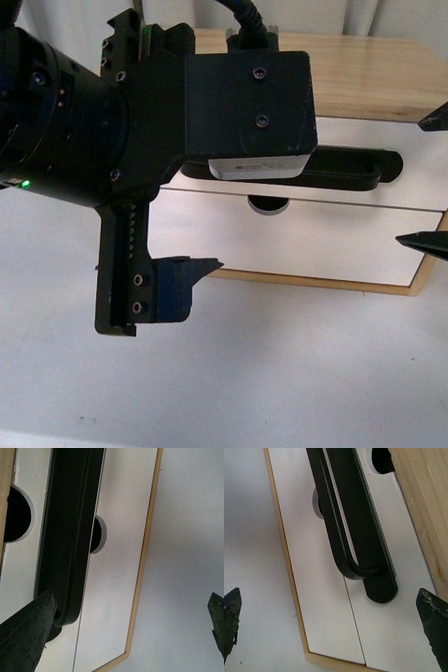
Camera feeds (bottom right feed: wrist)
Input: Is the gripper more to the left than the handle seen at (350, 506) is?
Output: Yes
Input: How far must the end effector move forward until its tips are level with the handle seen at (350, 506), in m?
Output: 0.083
